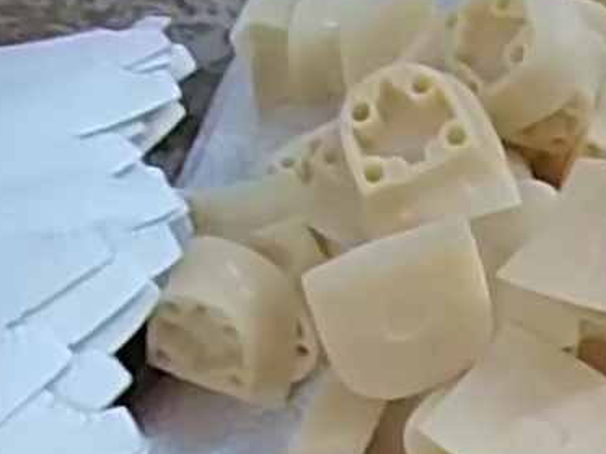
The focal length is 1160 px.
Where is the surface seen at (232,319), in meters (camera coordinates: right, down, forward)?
(-0.017, 0.023, 0.293)

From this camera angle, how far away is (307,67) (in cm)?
37.2

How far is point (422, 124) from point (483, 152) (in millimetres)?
20

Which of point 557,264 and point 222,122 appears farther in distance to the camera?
point 222,122

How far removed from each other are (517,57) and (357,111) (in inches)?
1.89

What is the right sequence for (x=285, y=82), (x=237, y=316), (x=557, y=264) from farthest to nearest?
(x=285, y=82) > (x=237, y=316) > (x=557, y=264)

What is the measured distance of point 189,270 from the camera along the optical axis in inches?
11.86

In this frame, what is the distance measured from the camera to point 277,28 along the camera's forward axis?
37.2cm

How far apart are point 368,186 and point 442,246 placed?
2.7 cm

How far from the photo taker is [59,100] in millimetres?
364

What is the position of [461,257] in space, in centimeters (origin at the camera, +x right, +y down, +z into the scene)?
(3.6, 0.7, 26.0)

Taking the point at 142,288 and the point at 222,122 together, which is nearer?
the point at 142,288

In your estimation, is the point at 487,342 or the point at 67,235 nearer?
the point at 487,342

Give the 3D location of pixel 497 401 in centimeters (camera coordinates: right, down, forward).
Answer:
(4.5, 4.0, 26.3)

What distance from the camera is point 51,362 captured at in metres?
0.294

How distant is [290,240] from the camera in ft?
1.026

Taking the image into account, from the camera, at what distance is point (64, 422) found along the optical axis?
0.934 ft

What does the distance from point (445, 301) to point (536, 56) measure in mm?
75

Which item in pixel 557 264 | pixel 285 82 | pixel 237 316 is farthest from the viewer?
pixel 285 82

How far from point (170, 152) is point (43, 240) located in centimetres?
8.9

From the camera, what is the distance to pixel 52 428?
0.930 ft

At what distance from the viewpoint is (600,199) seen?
27.0cm

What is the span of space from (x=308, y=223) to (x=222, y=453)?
68 mm
